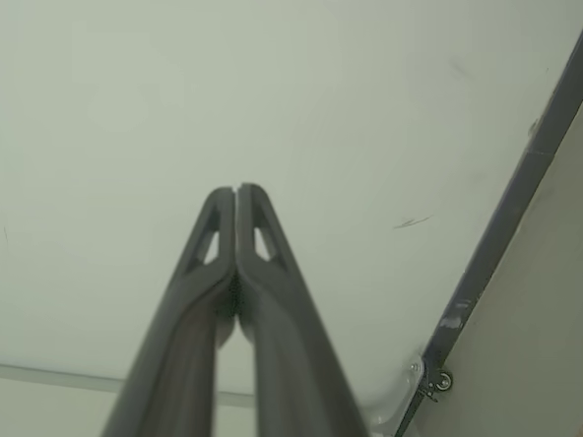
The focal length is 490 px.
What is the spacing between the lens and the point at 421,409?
3.822 ft

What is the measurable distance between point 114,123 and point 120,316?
1.391ft

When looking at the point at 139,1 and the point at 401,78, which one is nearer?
the point at 139,1

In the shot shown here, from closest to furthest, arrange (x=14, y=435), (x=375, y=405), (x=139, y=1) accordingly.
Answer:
1. (x=139, y=1)
2. (x=14, y=435)
3. (x=375, y=405)

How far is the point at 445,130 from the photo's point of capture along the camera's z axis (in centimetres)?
81.7

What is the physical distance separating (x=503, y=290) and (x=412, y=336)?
0.713 feet

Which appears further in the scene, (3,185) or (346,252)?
(346,252)

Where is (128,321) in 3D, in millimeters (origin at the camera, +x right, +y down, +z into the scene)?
(-337, 213, 973)

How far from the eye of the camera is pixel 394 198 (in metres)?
0.877

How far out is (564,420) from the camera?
77.2 centimetres

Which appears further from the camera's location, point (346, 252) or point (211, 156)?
point (346, 252)

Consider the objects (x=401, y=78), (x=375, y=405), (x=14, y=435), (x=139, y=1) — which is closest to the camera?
(x=139, y=1)

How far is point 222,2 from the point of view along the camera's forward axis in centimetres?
66.4

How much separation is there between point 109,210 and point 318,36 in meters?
0.445

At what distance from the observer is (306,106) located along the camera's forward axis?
765 mm

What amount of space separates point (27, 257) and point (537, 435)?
0.908m

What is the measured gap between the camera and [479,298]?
1.012m

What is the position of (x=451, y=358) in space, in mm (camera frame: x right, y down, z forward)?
(326, 291, 1075)

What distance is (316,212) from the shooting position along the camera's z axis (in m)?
0.878

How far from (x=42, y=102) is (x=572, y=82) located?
795 millimetres

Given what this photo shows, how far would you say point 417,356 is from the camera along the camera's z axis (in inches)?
42.97

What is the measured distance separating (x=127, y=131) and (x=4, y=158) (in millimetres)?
212

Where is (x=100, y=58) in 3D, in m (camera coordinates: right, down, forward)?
(-0.276, -0.234, 0.680)
